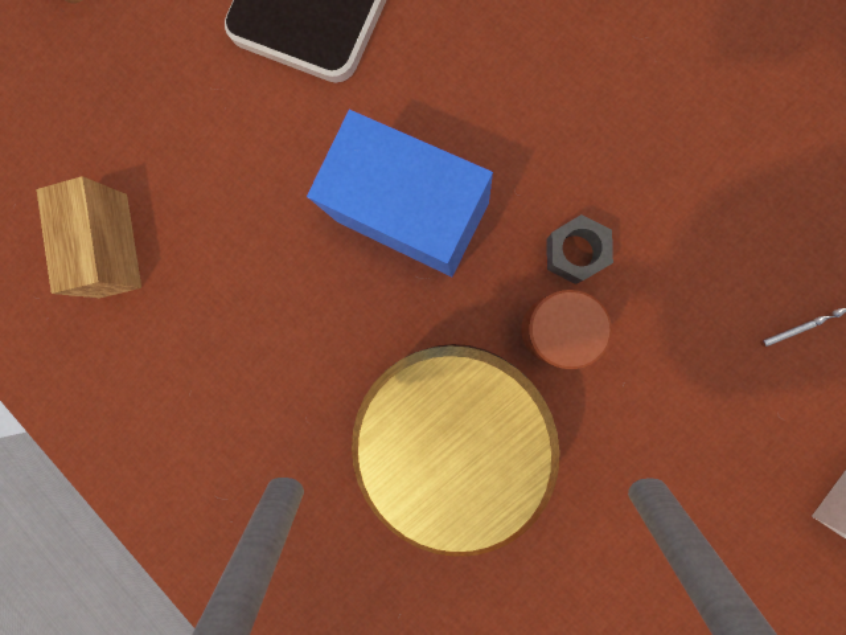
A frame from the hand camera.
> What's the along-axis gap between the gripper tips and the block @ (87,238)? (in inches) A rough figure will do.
roughly 4 inches
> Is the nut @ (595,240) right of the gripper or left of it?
right
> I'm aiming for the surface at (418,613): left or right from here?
left
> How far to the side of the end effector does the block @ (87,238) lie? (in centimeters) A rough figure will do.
18 centimeters left
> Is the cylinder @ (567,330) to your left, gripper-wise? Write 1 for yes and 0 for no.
0
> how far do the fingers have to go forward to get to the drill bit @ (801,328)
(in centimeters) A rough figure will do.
roughly 7 centimeters
